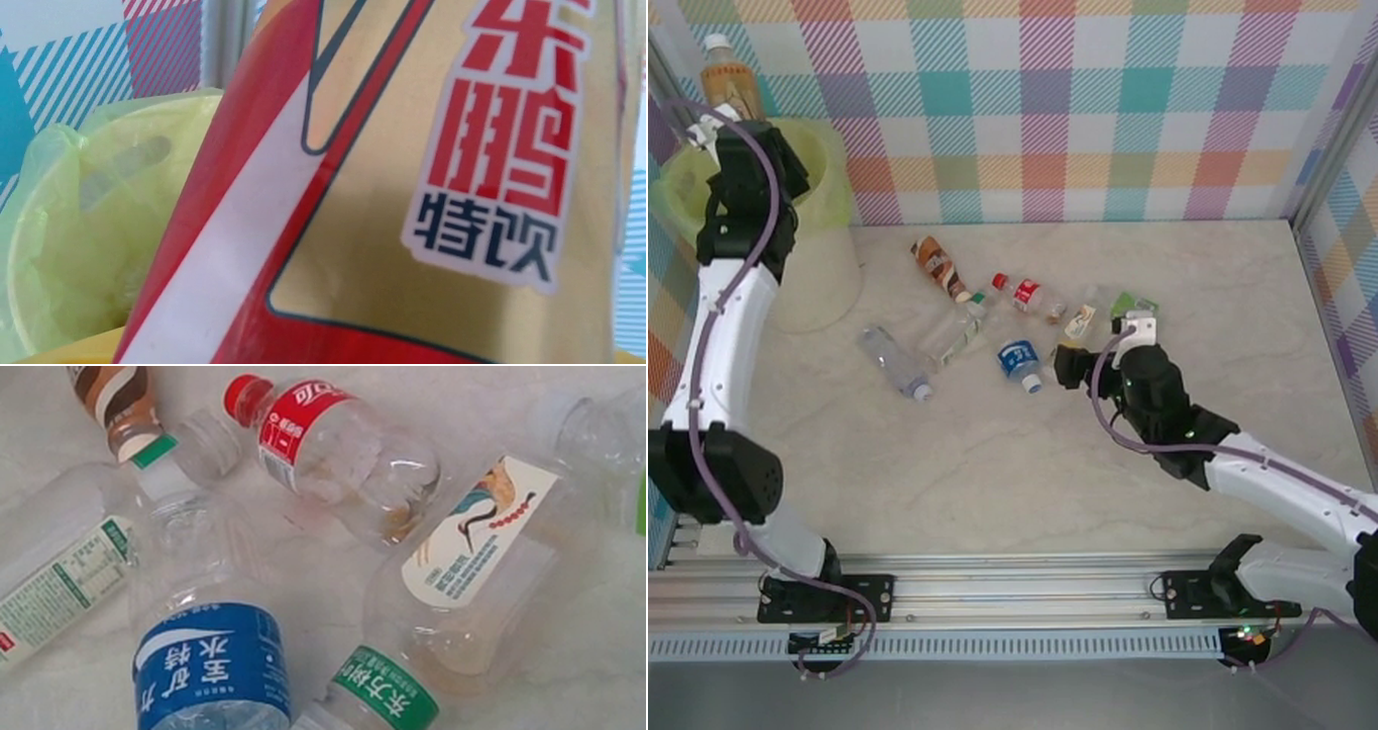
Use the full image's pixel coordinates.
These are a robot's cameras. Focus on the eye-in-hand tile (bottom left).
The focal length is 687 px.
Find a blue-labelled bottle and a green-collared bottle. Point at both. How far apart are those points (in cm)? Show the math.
Blue-labelled bottle: pixel (211, 690), depth ≈ 26.2 cm
Green-collared bottle: pixel (459, 586), depth ≈ 25.9 cm
Gap across the image ≈ 10.2 cm
Depth gap = 26.2 - 25.9 = 0.3 cm
Distance = √(gap across the image² + depth gap²) = √(10.2² + 0.3²) = 10.2 cm
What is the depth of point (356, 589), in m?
0.34
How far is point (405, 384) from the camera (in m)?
0.43
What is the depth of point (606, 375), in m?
0.39
